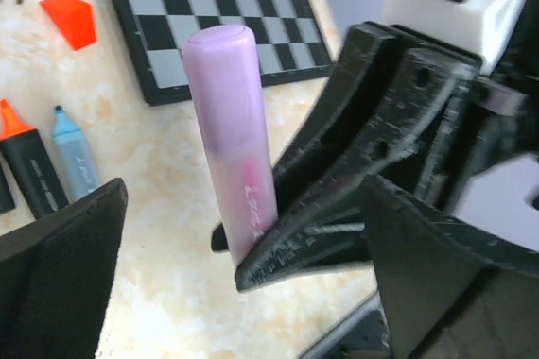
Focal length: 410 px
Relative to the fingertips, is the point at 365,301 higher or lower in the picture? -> The point at 365,301 is lower in the picture.
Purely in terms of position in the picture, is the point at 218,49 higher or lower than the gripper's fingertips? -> The point at 218,49 is higher in the picture.
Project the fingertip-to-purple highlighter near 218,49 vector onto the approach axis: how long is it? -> The purple highlighter near 218,49: 1.7 centimetres.
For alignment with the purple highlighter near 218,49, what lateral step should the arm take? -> Estimate: 0.8 centimetres to the left.
